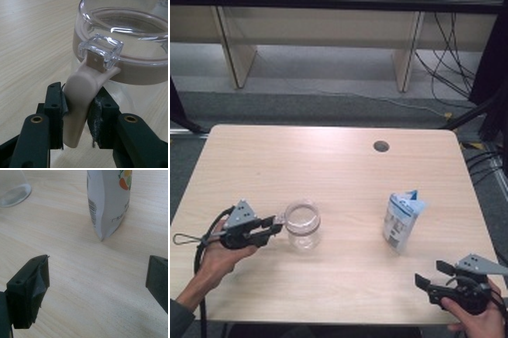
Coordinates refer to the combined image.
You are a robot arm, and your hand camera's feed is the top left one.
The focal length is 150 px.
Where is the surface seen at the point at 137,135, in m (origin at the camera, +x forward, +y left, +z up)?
(0.064, -0.021, -0.020)

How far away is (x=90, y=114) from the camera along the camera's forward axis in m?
0.09

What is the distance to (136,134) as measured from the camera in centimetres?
6.5

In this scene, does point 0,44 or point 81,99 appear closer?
point 81,99

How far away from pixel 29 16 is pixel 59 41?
0.385 feet

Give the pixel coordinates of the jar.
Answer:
[138, 52]

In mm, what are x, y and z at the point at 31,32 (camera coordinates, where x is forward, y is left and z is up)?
(275, 98, 97)

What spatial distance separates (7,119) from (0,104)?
2.3 cm

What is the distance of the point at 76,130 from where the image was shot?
9.7cm

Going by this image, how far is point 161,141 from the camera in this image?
0.202 feet

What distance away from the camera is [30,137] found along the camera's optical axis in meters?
0.06

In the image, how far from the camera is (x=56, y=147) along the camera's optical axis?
0.251 feet

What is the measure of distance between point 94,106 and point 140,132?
28 millimetres

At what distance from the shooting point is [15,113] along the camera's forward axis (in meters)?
0.16

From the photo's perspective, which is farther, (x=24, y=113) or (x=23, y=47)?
(x=23, y=47)

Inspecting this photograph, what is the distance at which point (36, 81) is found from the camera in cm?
19.4

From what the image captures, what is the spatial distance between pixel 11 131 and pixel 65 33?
7.92 inches

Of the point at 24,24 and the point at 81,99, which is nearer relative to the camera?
the point at 81,99
